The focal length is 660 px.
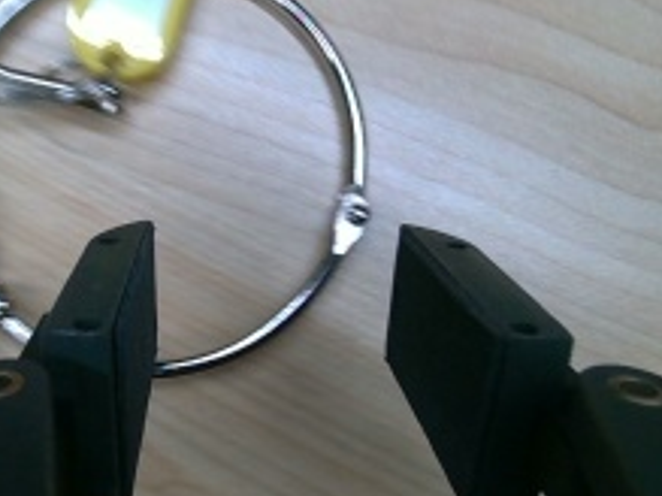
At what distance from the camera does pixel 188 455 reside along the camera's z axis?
0.404 feet

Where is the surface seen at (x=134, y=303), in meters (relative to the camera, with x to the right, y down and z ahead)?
(-0.026, 0.008, 0.085)

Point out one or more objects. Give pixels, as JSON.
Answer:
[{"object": "big metal ring", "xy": [337, 86]}]

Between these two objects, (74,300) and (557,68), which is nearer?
(74,300)

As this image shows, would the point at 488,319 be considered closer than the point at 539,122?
Yes

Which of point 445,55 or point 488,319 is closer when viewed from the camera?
point 488,319

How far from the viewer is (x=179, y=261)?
0.128 metres

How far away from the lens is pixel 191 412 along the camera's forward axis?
124mm

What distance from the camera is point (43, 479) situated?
0.173 ft

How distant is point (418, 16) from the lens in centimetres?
14.8

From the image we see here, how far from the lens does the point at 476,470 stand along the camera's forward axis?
81mm

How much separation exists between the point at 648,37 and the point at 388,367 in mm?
95

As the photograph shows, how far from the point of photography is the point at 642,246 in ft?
0.498

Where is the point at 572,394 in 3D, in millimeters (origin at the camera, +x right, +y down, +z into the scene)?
(25, 16, 76)

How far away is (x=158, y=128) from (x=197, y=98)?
10 mm

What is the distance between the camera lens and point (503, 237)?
0.476 feet

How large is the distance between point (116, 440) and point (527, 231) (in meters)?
0.102

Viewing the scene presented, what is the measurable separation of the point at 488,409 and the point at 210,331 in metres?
0.064
